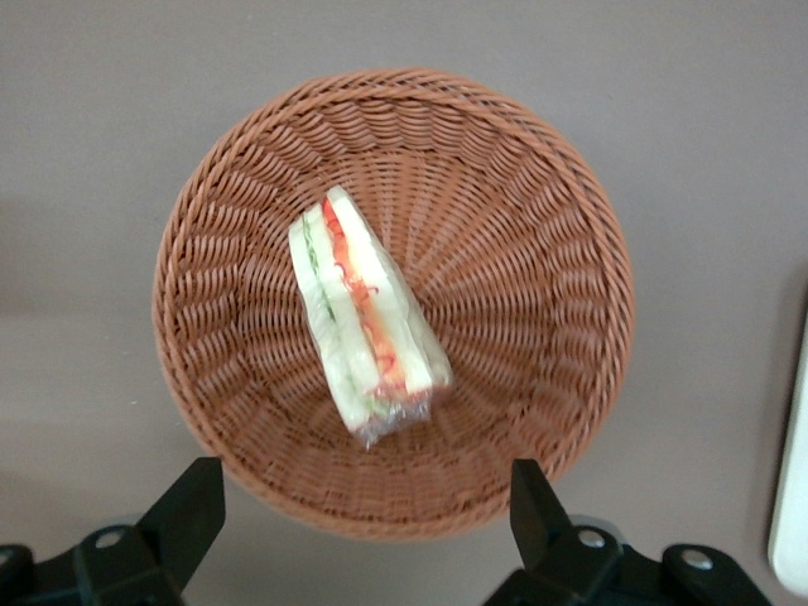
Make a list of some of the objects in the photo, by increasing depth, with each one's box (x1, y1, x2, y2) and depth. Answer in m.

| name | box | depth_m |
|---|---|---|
| wrapped sandwich | [289, 187, 452, 447] | 0.231 |
| brown wicker basket | [153, 69, 634, 540] | 0.327 |

